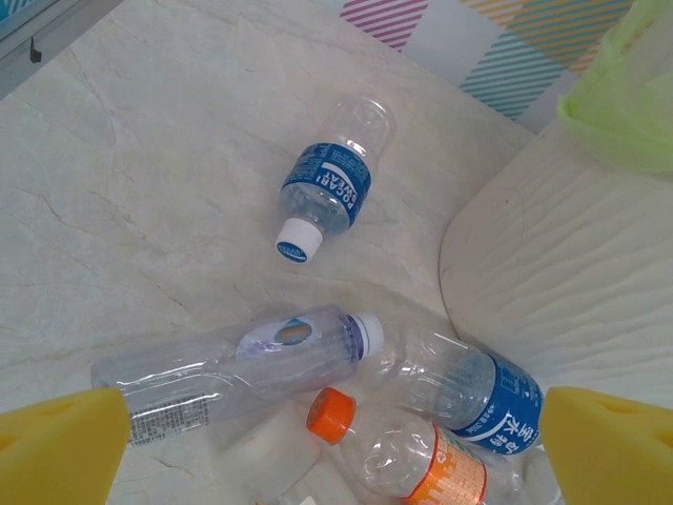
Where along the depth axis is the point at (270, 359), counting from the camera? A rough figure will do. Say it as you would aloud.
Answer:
twenty-seven centimetres
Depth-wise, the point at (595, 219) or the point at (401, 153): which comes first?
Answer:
the point at (595, 219)
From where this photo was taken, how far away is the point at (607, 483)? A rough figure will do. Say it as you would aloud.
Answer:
seven centimetres
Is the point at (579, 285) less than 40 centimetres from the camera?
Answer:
yes
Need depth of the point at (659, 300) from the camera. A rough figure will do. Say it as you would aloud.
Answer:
twenty-two centimetres
